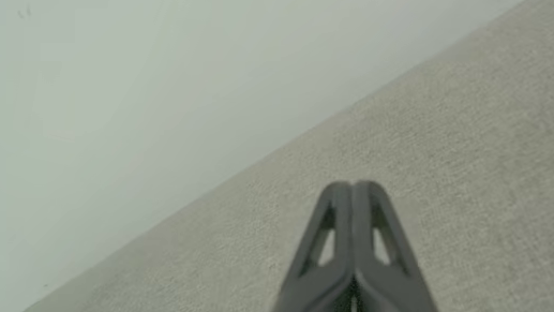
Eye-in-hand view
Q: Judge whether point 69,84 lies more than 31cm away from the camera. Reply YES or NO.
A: YES
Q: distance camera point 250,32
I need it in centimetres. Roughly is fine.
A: 66cm
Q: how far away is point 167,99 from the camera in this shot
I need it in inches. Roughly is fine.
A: 29in
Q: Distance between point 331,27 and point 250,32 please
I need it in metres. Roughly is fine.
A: 0.10m
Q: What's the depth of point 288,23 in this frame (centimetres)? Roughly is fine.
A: 65cm
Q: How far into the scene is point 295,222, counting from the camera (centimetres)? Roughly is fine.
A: 37cm
